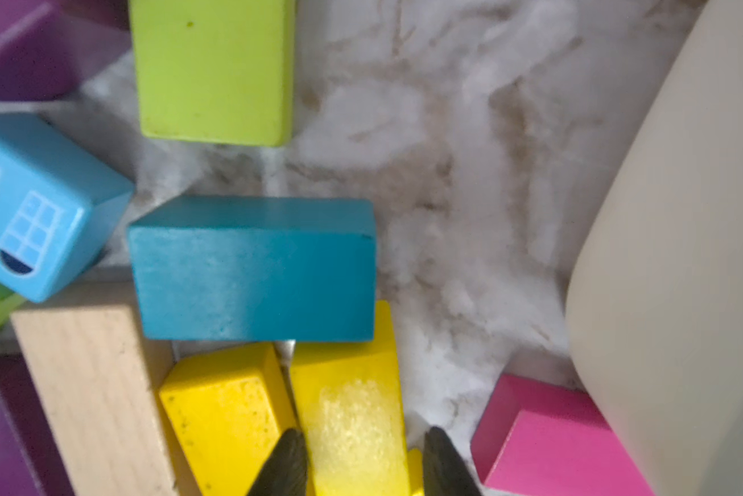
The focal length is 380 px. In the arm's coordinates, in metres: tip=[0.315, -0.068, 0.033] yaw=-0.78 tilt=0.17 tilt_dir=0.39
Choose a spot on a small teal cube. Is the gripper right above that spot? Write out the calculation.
Small teal cube: at (22, 203)
Where the gripper would land: (366, 439)
Offset right in the picture ≈ -0.070 m
Offset up in the picture ≈ 0.058 m
Picture right, in the arm's axes = (cos(yaw), sin(yaw)) = (cos(-0.78), sin(-0.78)) = (0.711, -0.703)
Picture up, in the arm's axes = (-sin(yaw), cos(yaw)) = (0.703, 0.711)
Move = offset right · picture right + offset up · picture up = -0.070 · (0.711, -0.703) + 0.058 · (0.703, 0.711) = (-0.009, 0.090) m
New position = tip + move = (0.315, -0.068) + (-0.009, 0.090) = (0.306, 0.022) m
Distance to move = √((-0.009)² + 0.090²) = 0.090 m
Lined up (within 0.02 m)? 0.090 ≥ 0.02, so no
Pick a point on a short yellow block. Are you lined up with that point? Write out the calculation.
Short yellow block: at (223, 390)
Where the gripper would land: (366, 439)
Offset right in the picture ≈ -0.037 m
Offset up in the picture ≈ 0.009 m
Picture right, in the arm's axes = (cos(yaw), sin(yaw)) = (cos(-0.78), sin(-0.78)) = (0.711, -0.703)
Picture up, in the arm's axes = (-sin(yaw), cos(yaw)) = (0.703, 0.711)
Move = offset right · picture right + offset up · picture up = -0.037 · (0.711, -0.703) + 0.009 · (0.703, 0.711) = (-0.020, 0.032) m
New position = tip + move = (0.315, -0.068) + (-0.020, 0.032) = (0.295, -0.036) m
Distance to move = √((-0.020)² + 0.032²) = 0.038 m
Lined up (within 0.02 m)? 0.038 ≥ 0.02, so no
